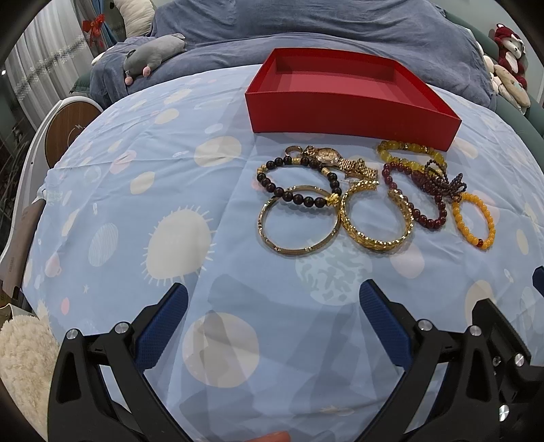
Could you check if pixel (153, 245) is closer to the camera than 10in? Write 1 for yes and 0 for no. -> 1
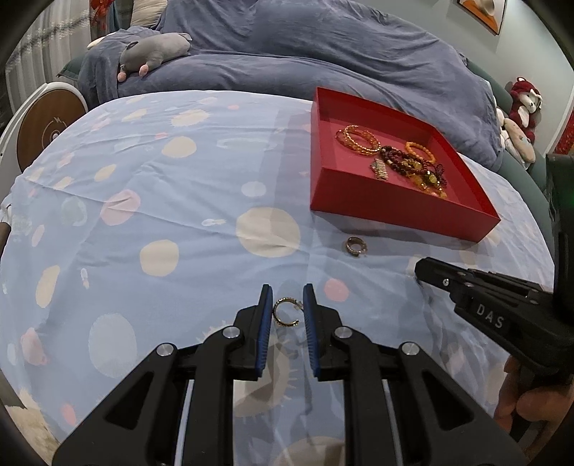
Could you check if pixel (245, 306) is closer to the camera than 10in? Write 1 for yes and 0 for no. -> 1
